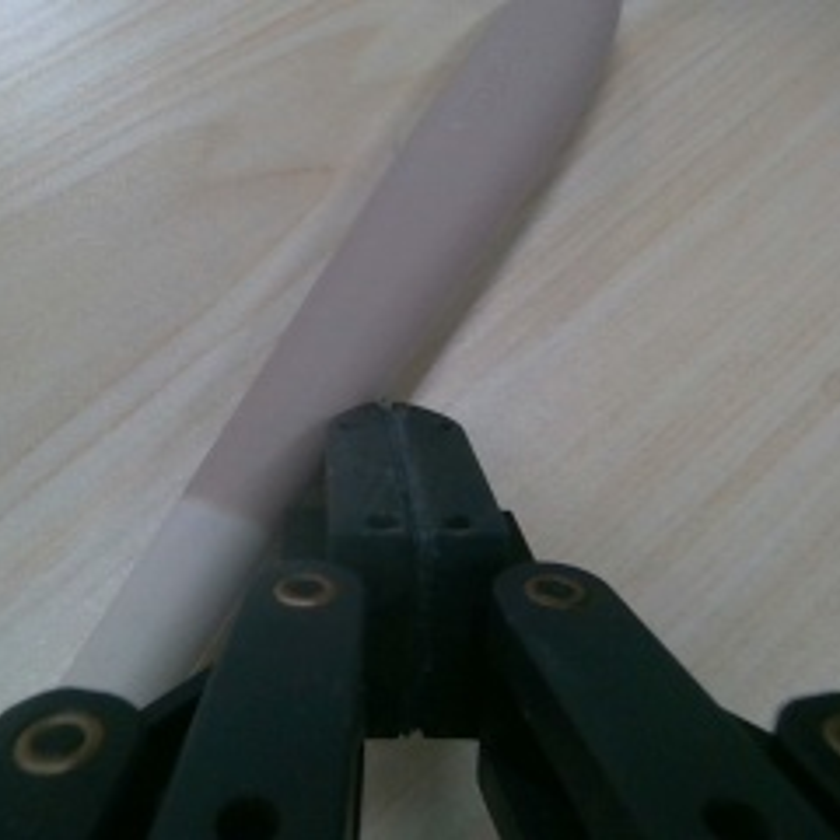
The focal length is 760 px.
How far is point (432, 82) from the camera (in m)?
0.147
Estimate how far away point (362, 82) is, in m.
0.147
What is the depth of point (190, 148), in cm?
13.9
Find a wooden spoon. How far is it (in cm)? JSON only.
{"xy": [397, 330], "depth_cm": 10.0}
